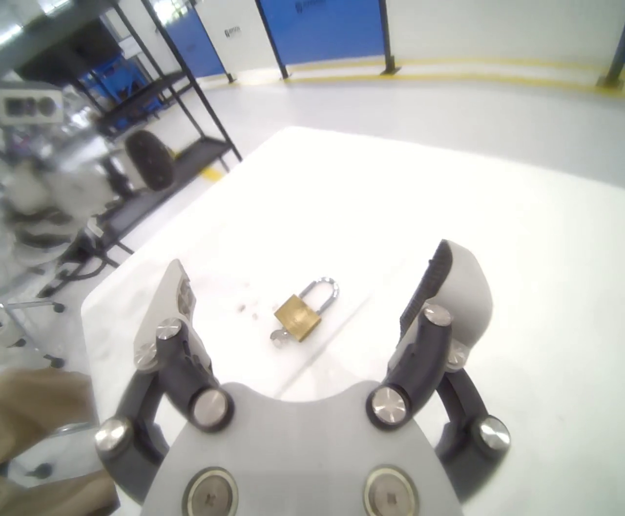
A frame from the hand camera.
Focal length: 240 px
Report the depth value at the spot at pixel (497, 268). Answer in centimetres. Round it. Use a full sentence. Seen from the camera, the spot at pixel (497, 268) lies at a depth of 22 cm.
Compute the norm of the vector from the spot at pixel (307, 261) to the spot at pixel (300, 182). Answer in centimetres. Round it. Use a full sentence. The actual distance between the spot at pixel (307, 261) and the spot at pixel (300, 182) is close to 17 cm.
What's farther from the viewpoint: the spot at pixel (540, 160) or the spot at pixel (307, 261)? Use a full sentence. Of the two, the spot at pixel (540, 160) and the spot at pixel (307, 261), the farther is the spot at pixel (540, 160).
